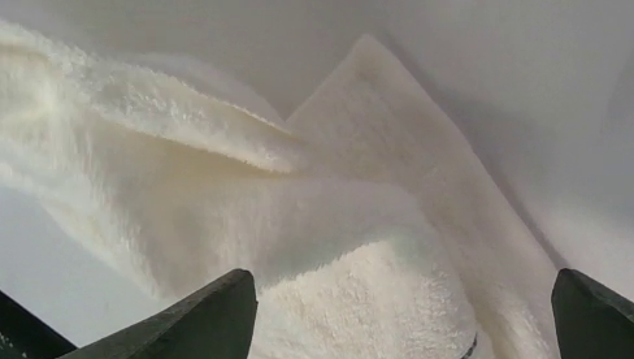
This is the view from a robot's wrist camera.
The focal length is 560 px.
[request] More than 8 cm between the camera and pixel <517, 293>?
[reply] yes
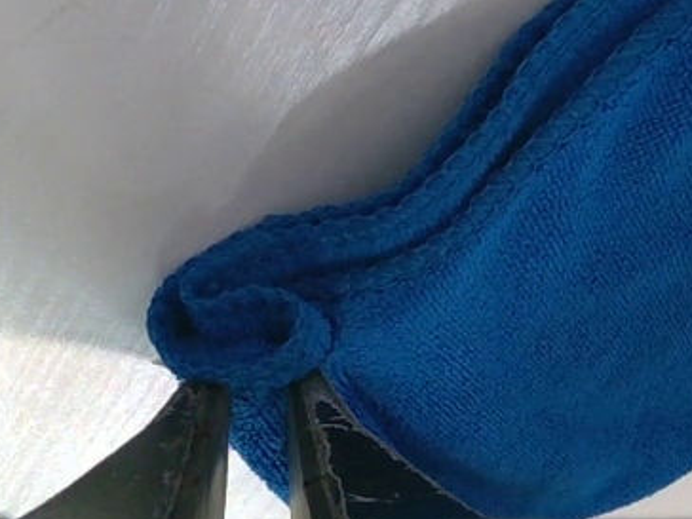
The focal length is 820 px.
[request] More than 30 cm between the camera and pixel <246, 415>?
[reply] no
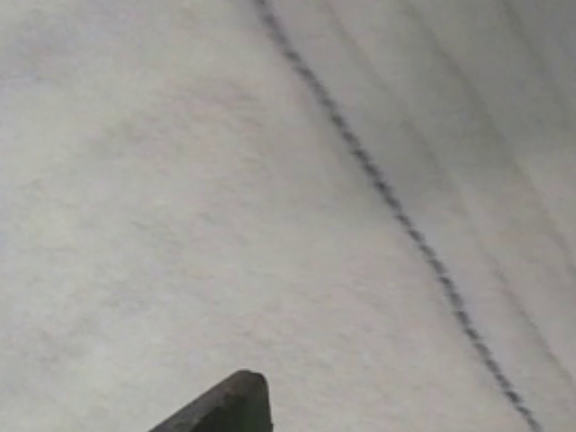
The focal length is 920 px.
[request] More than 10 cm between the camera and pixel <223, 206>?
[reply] yes
